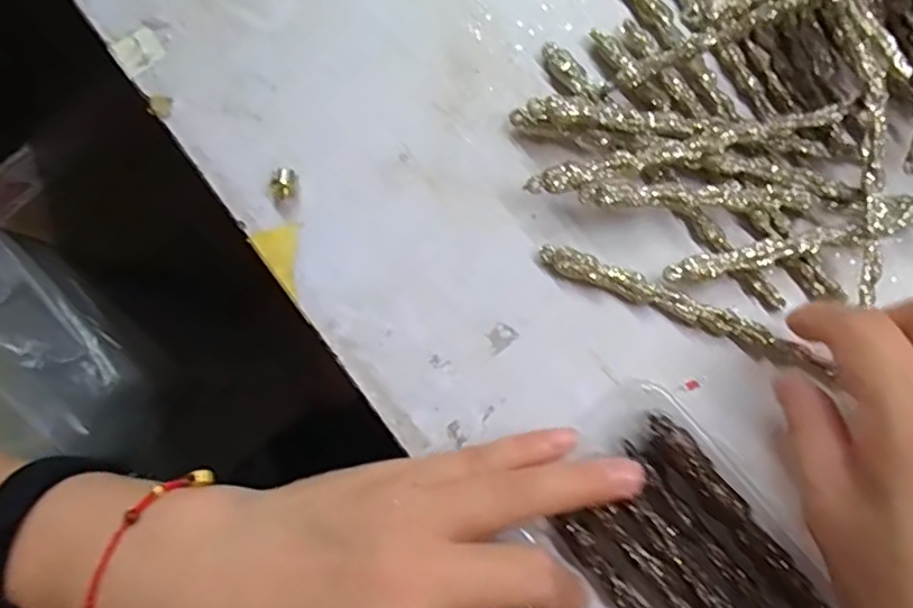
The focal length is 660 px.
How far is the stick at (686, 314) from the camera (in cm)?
28.0
